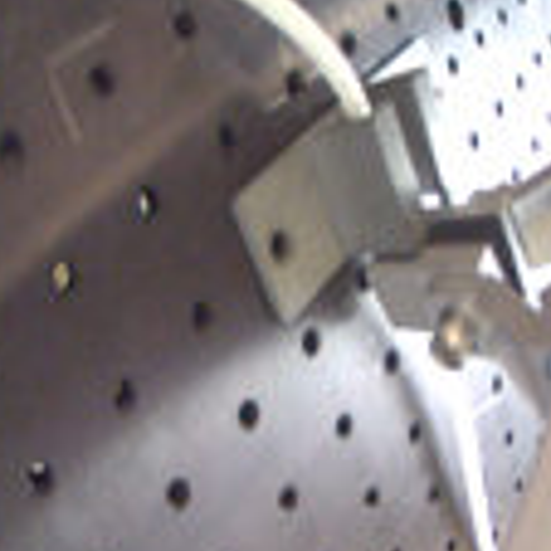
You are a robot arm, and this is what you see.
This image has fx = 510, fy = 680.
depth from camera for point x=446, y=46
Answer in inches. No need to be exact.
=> 7 inches.
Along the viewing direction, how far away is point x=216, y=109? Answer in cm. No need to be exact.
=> 12 centimeters.
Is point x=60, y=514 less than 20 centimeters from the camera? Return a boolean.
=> True
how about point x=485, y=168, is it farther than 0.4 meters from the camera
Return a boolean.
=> False
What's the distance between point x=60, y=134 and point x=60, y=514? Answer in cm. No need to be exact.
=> 6 centimeters.
